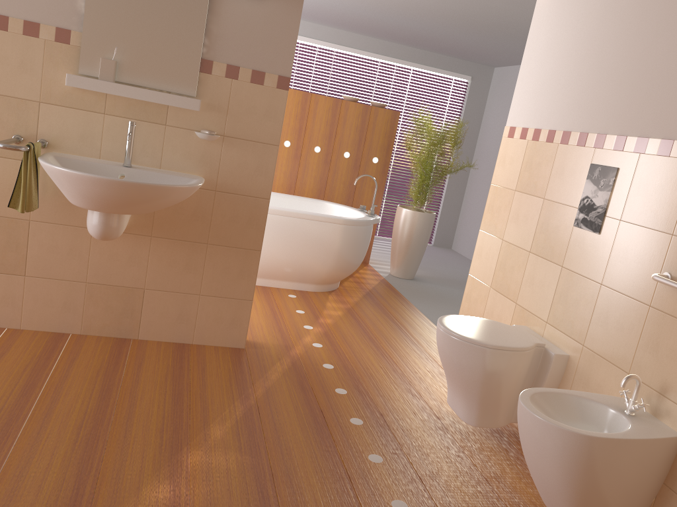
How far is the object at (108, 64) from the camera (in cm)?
253.0
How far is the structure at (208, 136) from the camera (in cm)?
272.9
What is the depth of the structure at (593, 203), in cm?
246.8
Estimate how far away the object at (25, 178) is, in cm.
248.1
